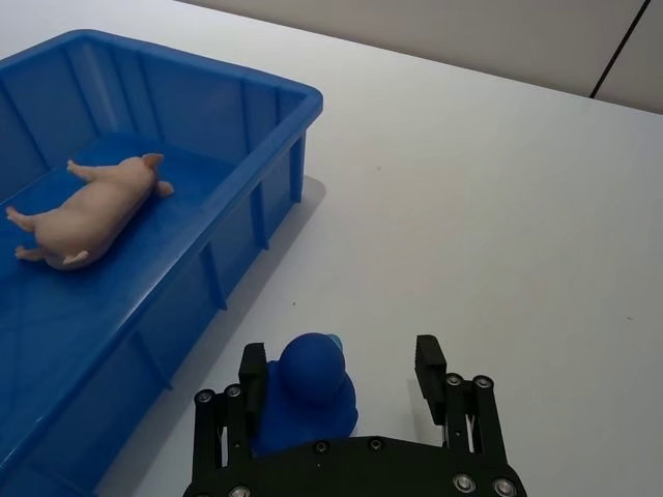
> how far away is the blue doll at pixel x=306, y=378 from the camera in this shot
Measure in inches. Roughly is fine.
6 in
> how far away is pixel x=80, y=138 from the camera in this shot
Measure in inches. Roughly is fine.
11 in
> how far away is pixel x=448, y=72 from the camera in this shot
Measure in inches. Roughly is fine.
17 in
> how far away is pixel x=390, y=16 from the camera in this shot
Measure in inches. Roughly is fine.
17 in
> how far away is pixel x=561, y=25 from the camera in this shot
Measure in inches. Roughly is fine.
15 in
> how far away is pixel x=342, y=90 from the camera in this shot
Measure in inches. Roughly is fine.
15 in
